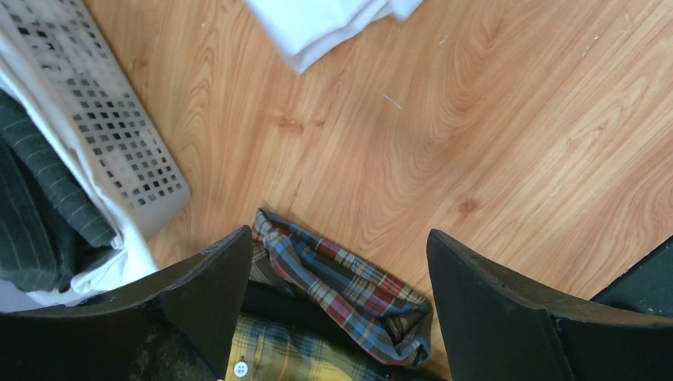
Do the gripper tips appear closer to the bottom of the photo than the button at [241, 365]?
No.
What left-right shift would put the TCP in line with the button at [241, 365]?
Left by 0.091 m.
